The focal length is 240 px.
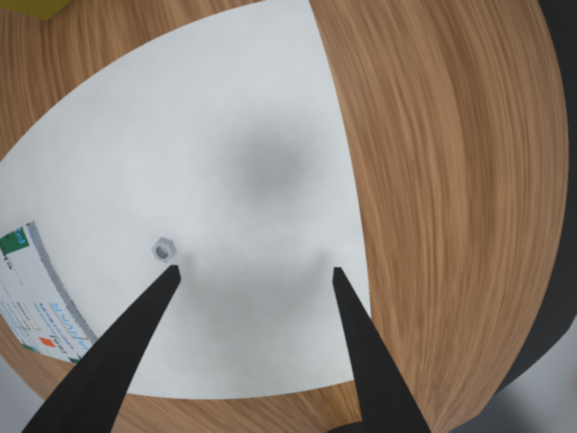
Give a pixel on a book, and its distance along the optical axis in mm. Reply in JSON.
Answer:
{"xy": [41, 299], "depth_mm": 139}

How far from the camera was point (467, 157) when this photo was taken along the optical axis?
0.411 ft

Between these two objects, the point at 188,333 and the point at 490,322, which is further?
the point at 490,322

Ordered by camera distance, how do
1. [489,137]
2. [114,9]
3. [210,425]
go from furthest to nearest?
[210,425] > [489,137] > [114,9]

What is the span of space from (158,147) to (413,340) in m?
0.245

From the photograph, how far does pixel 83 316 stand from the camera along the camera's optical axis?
0.156m

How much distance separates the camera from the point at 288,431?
0.787 ft

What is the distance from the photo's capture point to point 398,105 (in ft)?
0.375

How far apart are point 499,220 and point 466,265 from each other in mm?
46

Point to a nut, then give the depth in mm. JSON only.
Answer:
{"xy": [161, 253], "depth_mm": 133}

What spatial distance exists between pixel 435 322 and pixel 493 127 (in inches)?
6.53

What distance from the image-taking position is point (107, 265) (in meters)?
0.138

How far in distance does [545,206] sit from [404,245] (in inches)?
7.15

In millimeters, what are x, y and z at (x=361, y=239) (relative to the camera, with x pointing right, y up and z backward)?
(43, -14, -139)

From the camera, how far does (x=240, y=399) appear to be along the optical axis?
0.200 metres

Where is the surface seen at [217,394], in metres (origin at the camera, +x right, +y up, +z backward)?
(-0.072, -0.182, -0.194)

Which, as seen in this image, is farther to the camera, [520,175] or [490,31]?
[520,175]

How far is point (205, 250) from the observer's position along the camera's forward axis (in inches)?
5.38

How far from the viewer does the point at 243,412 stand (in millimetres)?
213
